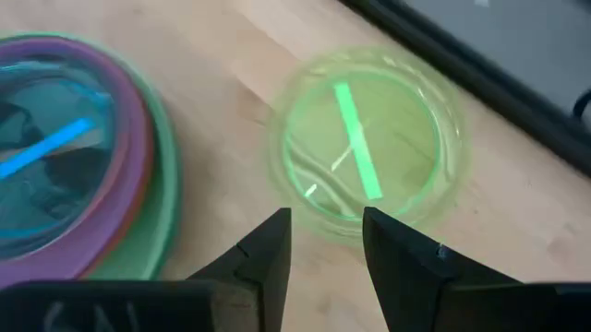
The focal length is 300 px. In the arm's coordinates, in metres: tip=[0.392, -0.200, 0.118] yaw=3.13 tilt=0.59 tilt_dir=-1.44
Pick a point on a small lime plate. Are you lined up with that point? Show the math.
Small lime plate: at (365, 138)
Where the gripper would land: (325, 228)
Offset right in the picture ≈ 0.033 m
Offset up in the picture ≈ 0.070 m
Picture right, in the arm's axes = (cos(yaw), sin(yaw)) = (cos(3.13), sin(3.13)) = (-1.000, 0.012)
Picture up, in the arm's axes = (-sin(yaw), cos(yaw)) = (-0.012, -1.000)
Move = offset right × picture right + offset up × picture up = 0.033 × (-1.000, 0.012) + 0.070 × (-0.012, -1.000) = (-0.034, -0.070) m
Goal = tip + move = (0.392, -0.200) + (-0.034, -0.070) = (0.358, -0.270) m
Distance to move = √((-0.034)² + (-0.070)²) = 0.078 m
Lined up (within 0.02 m)? 0.078 ≥ 0.02, so no
